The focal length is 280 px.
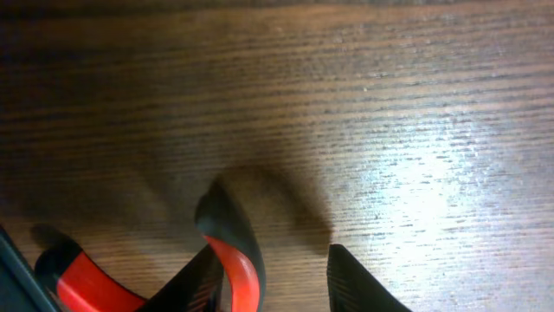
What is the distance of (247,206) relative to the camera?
0.092 m

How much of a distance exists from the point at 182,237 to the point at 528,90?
114 millimetres

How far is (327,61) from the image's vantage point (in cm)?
7.2

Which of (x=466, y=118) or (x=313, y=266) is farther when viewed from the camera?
(x=313, y=266)

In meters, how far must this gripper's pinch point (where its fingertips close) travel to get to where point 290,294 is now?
0.027

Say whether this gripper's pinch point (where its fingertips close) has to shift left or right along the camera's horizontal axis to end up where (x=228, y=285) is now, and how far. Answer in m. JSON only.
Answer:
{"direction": "left", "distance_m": 0.018}

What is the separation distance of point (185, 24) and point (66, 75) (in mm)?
35

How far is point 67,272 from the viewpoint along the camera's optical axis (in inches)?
3.71

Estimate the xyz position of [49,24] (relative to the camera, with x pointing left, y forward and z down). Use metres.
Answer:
(0.055, 0.068, -0.032)

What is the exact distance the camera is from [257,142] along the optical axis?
8.2 centimetres

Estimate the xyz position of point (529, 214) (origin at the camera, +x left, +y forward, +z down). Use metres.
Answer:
(-0.087, 0.095, 0.020)

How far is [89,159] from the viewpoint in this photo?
84mm

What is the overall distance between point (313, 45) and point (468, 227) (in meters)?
0.083

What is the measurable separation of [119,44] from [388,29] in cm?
6.7

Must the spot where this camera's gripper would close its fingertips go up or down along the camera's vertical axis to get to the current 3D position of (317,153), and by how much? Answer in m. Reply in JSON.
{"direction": "up", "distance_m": 0.035}

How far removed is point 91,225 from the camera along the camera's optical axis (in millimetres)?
95

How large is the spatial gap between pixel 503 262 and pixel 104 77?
0.147 m

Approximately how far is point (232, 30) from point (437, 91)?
57 mm

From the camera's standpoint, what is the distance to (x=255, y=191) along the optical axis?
8.9 cm

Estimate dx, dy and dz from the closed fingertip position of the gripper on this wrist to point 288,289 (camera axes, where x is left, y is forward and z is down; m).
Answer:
(-0.006, 0.015, 0.018)

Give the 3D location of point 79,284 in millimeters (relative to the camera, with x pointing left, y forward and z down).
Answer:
(68, 96, 45)

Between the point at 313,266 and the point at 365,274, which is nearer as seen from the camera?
the point at 365,274

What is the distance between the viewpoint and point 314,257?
0.103 metres

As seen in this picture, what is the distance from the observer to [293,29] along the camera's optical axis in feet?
0.225
